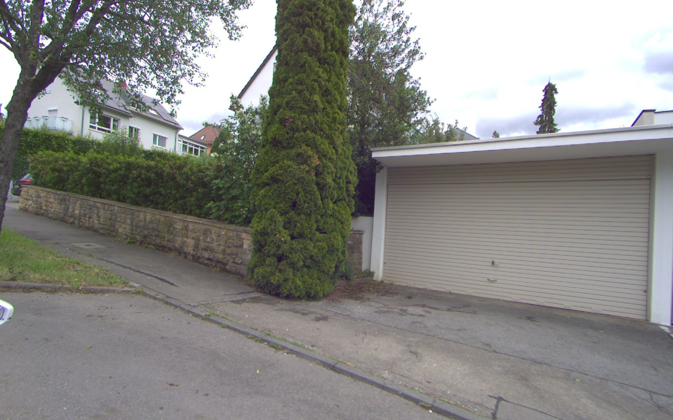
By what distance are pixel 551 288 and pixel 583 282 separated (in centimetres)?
58

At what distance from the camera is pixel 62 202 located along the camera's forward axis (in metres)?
11.2

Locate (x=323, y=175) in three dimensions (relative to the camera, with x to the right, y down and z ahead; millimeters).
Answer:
(-258, -745, 6119)

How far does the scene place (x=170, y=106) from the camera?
8.54 metres

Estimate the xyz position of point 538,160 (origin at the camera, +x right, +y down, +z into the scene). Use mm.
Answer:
(4318, -1220, 7445)

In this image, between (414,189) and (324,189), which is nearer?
(324,189)

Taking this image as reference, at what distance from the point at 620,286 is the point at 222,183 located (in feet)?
26.9

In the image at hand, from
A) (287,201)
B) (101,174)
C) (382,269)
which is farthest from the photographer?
(101,174)

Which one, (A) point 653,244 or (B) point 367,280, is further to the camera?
(B) point 367,280

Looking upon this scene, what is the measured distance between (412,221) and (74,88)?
9.65m

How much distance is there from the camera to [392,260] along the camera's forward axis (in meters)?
9.16

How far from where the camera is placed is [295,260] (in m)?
5.95

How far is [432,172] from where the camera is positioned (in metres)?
8.68

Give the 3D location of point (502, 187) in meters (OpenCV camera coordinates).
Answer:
(3.74, -0.70, 7.85)

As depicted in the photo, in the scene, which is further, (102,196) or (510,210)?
(102,196)

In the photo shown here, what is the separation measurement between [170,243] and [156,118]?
3787 centimetres

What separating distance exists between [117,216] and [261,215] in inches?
227

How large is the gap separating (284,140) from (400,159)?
3.30 m

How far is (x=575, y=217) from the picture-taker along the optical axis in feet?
23.4

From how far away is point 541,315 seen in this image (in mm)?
6465

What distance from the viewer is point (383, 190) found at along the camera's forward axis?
365 inches

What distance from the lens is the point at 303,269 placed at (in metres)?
6.18

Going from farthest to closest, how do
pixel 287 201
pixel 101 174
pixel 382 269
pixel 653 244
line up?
pixel 101 174, pixel 382 269, pixel 653 244, pixel 287 201
